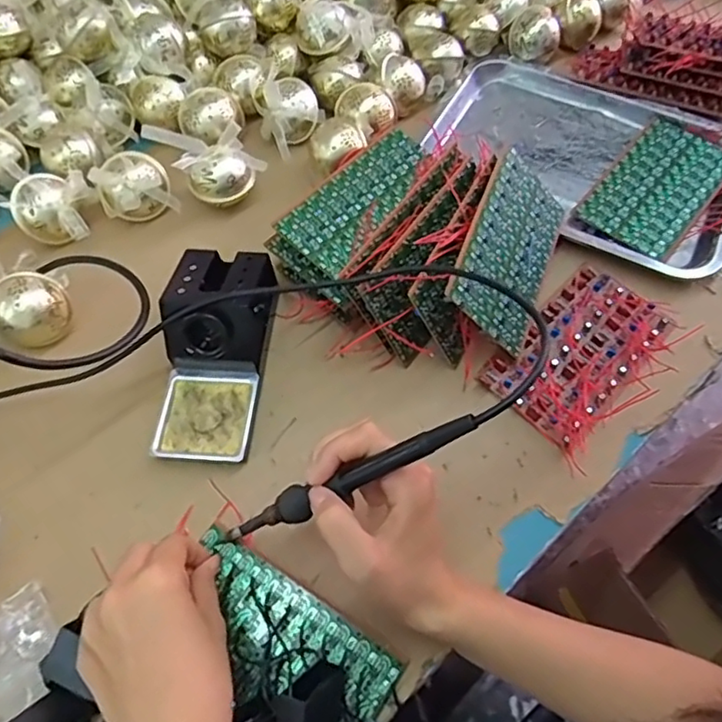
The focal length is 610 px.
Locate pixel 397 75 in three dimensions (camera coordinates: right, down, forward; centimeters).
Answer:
(3.7, -28.7, 60.0)

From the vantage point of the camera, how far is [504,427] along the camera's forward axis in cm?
47.7

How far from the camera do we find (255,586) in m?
0.425

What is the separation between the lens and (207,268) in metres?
0.493

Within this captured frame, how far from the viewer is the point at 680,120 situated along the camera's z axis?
1.982 feet

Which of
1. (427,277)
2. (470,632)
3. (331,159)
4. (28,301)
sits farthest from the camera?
(331,159)

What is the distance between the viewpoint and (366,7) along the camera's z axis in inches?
24.24

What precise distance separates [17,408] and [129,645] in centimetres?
27.0

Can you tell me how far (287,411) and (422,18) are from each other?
1.486 ft

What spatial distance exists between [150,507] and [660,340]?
419mm

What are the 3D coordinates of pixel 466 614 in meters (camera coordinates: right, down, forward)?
(0.065, 0.154, 0.379)

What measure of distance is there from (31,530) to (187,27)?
19.65 inches

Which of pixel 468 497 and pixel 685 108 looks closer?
pixel 468 497

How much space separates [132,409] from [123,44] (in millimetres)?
354

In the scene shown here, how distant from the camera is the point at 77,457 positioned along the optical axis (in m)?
0.500

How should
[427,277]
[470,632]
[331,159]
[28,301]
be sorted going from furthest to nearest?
[331,159] > [28,301] > [427,277] > [470,632]

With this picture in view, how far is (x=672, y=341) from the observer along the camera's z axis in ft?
1.596

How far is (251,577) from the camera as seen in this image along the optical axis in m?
0.427

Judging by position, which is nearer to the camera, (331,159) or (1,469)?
(1,469)

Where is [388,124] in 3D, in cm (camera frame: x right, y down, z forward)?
(2.8, -23.3, 59.3)

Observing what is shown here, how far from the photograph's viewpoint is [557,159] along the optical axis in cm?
59.5

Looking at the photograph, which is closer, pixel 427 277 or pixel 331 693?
pixel 331 693

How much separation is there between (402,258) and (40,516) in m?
0.328
